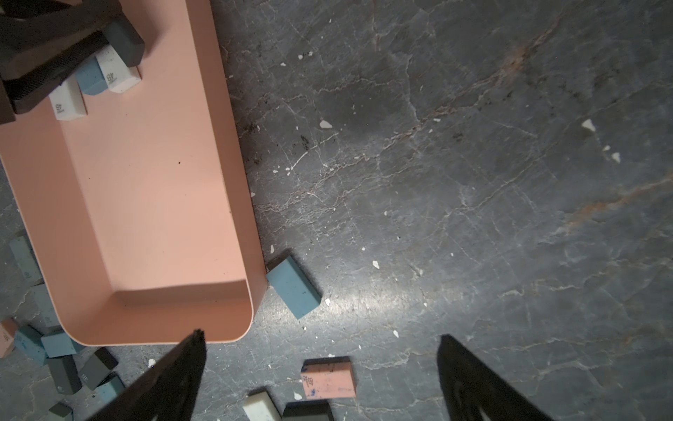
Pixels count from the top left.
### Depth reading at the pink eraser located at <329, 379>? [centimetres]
20.1 cm

